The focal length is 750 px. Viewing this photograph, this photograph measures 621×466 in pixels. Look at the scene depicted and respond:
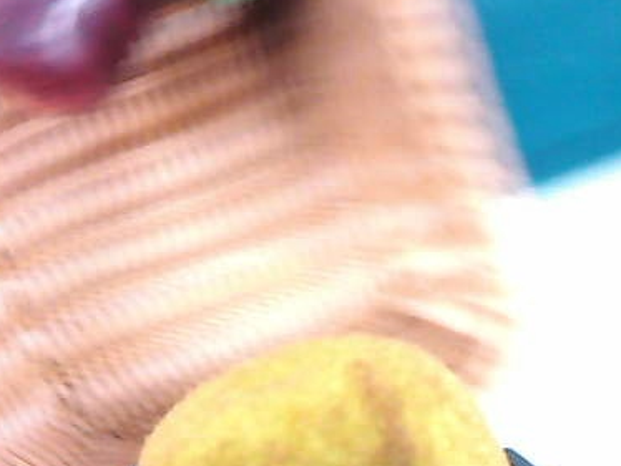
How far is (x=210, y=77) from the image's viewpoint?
0.277 m

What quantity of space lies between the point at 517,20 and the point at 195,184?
0.437 ft

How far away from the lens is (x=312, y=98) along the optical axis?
0.912 ft

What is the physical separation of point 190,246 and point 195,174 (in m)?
0.026

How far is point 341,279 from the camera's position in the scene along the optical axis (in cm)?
27.8

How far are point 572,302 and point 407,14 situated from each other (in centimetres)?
13.1

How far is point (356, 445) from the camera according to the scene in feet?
0.290

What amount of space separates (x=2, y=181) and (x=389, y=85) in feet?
0.460

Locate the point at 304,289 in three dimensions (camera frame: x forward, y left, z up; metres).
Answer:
(0.278, 0.002, -0.021)

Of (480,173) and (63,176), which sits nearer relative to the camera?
(480,173)

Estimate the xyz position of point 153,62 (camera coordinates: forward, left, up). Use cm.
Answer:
(27.6, 5.6, 6.0)

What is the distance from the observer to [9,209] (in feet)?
0.898

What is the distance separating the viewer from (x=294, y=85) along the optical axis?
278 millimetres

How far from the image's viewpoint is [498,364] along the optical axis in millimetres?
226

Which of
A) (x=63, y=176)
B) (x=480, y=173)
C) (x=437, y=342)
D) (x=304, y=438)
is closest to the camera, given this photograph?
(x=304, y=438)

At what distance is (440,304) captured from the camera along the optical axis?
257mm

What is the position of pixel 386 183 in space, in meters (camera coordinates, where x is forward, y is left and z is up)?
(0.267, -0.027, 0.018)

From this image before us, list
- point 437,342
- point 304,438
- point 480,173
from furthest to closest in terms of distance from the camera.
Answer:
point 437,342 → point 480,173 → point 304,438

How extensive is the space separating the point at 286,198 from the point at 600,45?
0.425 ft

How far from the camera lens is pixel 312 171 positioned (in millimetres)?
278

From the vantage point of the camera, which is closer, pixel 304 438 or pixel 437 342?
pixel 304 438

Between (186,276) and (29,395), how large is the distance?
0.068m

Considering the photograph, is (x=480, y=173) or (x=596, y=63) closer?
(x=480, y=173)
